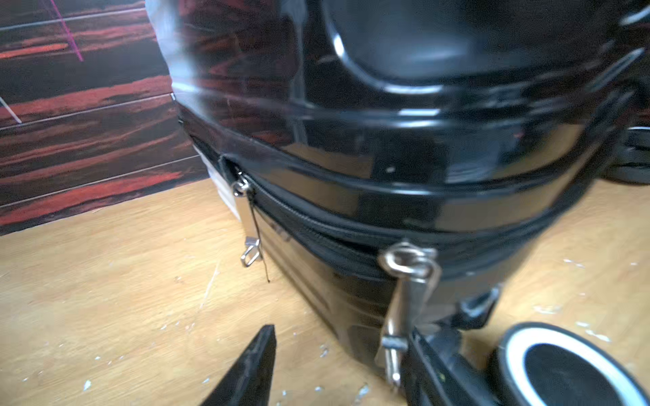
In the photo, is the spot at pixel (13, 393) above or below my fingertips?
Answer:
Below.
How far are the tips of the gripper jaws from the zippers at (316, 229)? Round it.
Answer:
4 centimeters.
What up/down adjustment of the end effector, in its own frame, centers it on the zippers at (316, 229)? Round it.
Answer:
4 centimeters up.
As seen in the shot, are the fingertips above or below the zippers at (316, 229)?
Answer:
Below.
